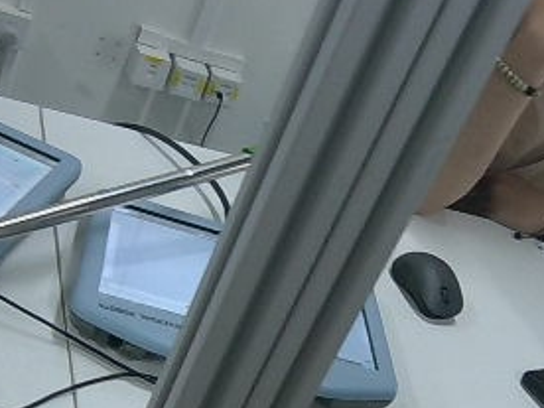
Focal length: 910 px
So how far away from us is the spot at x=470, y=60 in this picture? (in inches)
13.2 inches
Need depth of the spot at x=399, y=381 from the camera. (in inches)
35.2 inches
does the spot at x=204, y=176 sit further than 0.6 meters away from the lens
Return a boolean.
true
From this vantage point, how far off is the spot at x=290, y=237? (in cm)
35.9 centimeters
